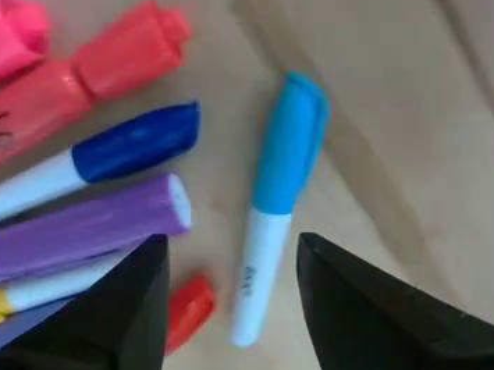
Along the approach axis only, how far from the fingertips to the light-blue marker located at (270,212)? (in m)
0.02 m
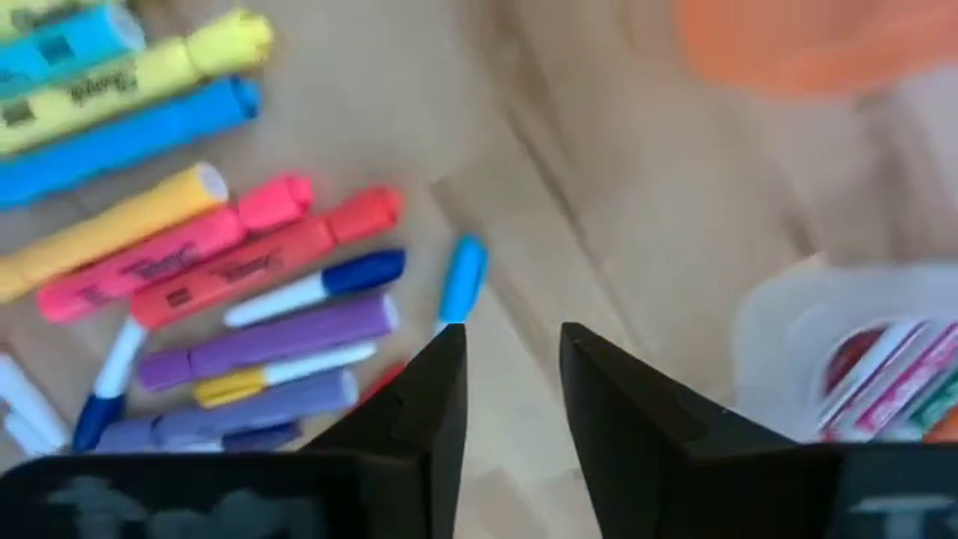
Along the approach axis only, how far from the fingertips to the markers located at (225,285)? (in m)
0.09 m
